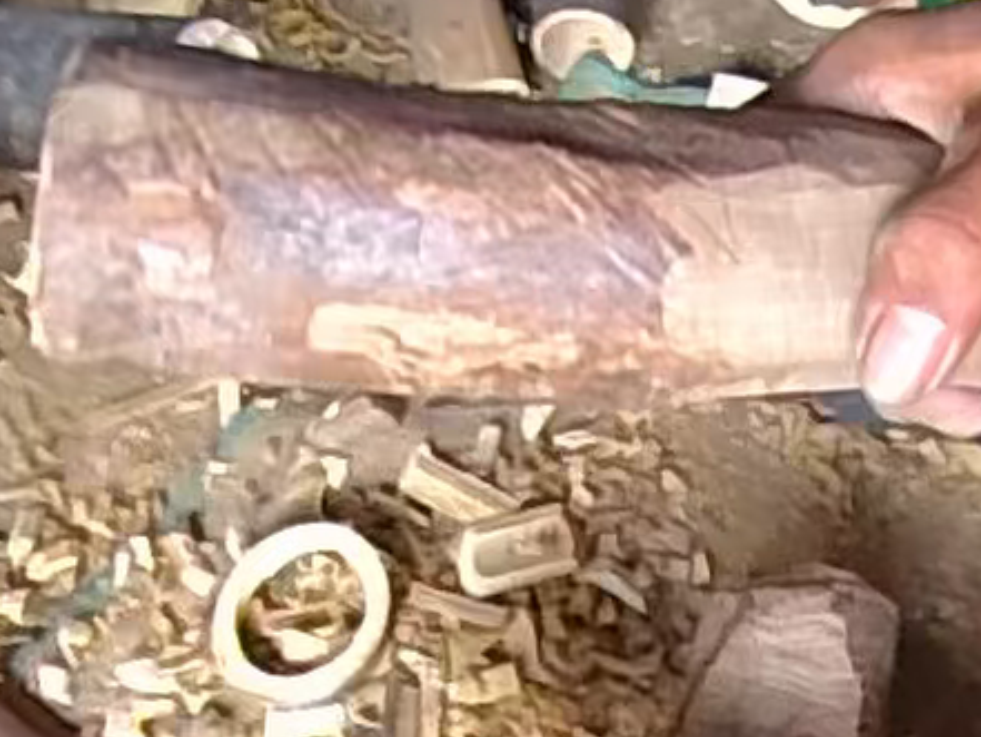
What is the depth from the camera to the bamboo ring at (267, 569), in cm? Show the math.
Edge pixels: (210, 614), (390, 614)
Real size across the view ≈ 7.2 cm
Size in pixels = 390 - 210 = 180 px
Focal length ≈ 1520 px
Depth = focal length * real size / size in pixels = 1520 * 7.2 / 180 = 60.8 cm
